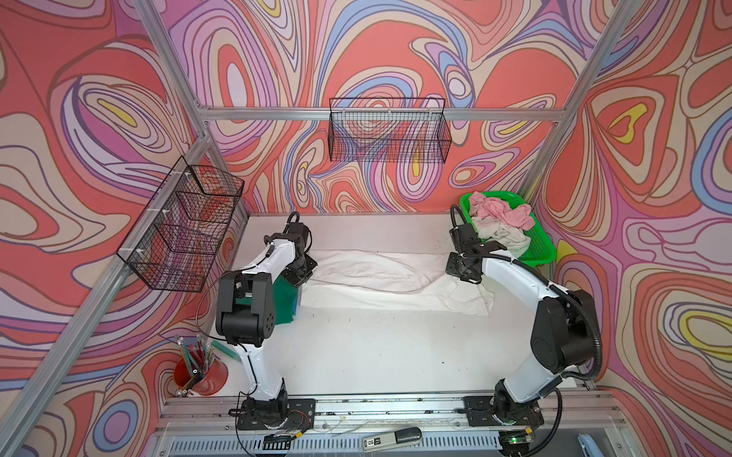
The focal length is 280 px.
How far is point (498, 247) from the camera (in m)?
0.66
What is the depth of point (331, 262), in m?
1.07
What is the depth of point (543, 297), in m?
0.49
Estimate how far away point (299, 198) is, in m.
1.22
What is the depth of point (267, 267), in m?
0.57
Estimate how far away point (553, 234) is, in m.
1.01
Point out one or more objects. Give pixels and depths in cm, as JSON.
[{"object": "red pen cup", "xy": [212, 382], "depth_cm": 78.6}, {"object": "pink t shirt", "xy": [520, 216], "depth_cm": 112.8}]
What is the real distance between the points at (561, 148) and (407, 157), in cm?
53.6
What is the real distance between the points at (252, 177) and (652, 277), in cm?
128.2
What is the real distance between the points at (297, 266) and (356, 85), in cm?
59.8
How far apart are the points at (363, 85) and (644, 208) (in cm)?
83.0
